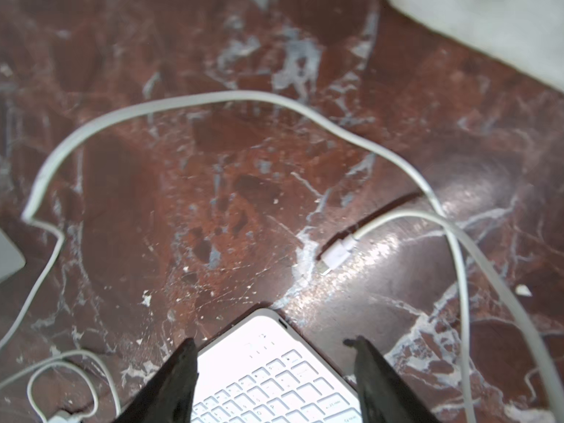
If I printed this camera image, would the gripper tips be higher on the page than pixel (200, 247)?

no

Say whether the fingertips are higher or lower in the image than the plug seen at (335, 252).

lower

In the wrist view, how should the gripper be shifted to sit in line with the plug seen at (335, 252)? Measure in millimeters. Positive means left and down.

[-34, -3]

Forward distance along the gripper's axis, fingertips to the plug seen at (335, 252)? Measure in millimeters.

54

